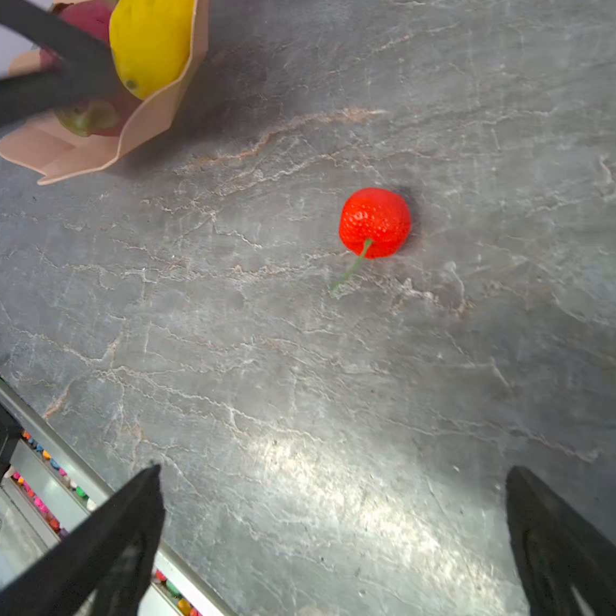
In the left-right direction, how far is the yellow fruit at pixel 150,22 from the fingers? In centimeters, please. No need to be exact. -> 13cm to the left
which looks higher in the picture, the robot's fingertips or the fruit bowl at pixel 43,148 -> the fruit bowl at pixel 43,148
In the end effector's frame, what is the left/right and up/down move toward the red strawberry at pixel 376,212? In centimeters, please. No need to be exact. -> 3cm to the right / 3cm up
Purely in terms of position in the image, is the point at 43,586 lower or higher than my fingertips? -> lower
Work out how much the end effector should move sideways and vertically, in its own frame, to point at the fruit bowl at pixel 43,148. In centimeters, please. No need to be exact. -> 26cm to the left / 4cm up
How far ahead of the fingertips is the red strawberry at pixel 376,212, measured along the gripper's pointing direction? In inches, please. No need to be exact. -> approx. 5in
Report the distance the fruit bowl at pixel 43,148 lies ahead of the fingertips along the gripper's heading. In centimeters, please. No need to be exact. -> approx. 29cm
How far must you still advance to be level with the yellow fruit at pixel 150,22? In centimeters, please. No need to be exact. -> approx. 25cm
